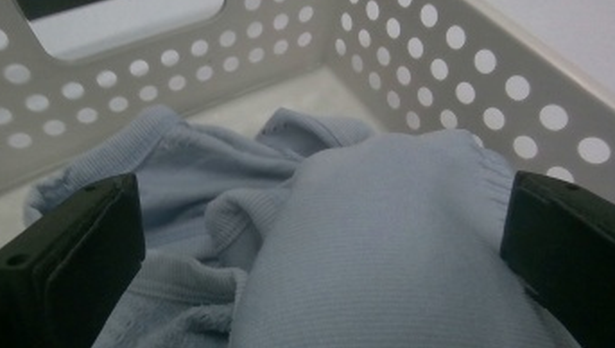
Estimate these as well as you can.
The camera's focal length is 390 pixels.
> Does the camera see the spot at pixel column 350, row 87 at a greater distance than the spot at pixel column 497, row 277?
yep
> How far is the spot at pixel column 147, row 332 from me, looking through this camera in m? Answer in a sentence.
Seen from the camera, the spot at pixel column 147, row 332 lies at a depth of 0.125 meters.
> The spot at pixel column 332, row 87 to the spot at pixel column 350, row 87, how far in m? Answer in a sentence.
From the spot at pixel column 332, row 87 to the spot at pixel column 350, row 87 it is 0.011 meters.
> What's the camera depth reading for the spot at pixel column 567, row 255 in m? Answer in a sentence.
Relative to the camera, the spot at pixel column 567, row 255 sits at a depth of 0.076 meters.
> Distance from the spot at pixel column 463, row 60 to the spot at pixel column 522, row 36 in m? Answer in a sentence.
In the real scene, the spot at pixel column 522, row 36 and the spot at pixel column 463, row 60 are separated by 0.023 meters, point to point.
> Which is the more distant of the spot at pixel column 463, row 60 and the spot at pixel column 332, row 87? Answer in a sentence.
Comparing the spot at pixel column 463, row 60 with the spot at pixel column 332, row 87, the object at greater depth is the spot at pixel column 332, row 87.
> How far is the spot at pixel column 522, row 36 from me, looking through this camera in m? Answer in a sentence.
The camera is separated from the spot at pixel column 522, row 36 by 0.131 meters.
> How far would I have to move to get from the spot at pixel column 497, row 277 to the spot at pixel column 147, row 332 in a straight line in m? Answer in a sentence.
The distance from the spot at pixel column 497, row 277 to the spot at pixel column 147, row 332 is 0.106 meters.
